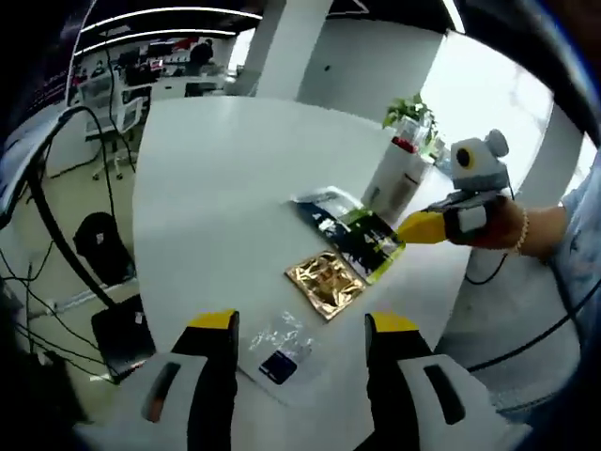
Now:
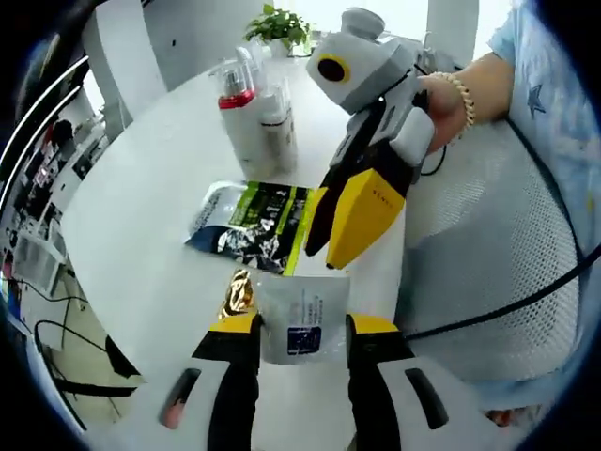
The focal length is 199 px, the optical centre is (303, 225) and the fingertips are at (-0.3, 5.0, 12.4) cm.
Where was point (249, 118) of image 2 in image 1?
[402, 164]
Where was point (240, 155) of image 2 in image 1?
[376, 183]
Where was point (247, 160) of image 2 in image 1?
[378, 190]
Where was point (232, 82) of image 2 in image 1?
[411, 132]
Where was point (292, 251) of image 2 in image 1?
[377, 270]
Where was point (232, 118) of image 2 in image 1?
[394, 155]
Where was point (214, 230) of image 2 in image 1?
[323, 213]
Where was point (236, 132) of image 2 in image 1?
[387, 166]
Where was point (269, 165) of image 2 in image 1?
[384, 207]
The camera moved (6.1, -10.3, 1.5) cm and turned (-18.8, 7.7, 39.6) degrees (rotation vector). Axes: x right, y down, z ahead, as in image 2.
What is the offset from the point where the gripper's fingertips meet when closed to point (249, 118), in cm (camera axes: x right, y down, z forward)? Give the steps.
Match in image 1: (402, 164)
Lens distortion: too large to triangulate
Depth by eye ≈ 19.8 cm
Right of the camera ≈ -6.2 cm
Down from the camera ≈ -12.2 cm
From the fingertips = (right, down, depth) - fingertips = (-6.2, -12.2, 19.8) - (-0.3, 5.0, 12.4) = (-5.9, -17.2, 7.4) cm
Is that point where the fingertips would close? no
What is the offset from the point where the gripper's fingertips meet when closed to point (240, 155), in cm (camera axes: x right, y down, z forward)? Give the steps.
Match in image 1: (376, 183)
Lens distortion: small
With the camera's turn undone = (376, 183) rotated by (18.8, -7.7, -39.6) degrees = (286, 79)
Disparity in y = 79 - 155 = -76 px
Pixels from centre = 79 - 225 = -146 px
Depth = (focal length * move down - pixels from centre * move ahead) / disparity = (199 * (-10.3) - (-146) * 1.5) / (-76) = (-2049.7 - (-219)) / (-76) = -1830.7 / (-76) = 24.1 cm
Right of the camera ≈ -8.3 cm
Down from the camera ≈ -9.2 cm
From the fingertips = (right, down, depth) - fingertips = (-8.3, -9.2, 24.1) - (-0.3, 5.0, 12.4) = (-8.0, -14.2, 11.7) cm
Is that point where the fingertips would close? no
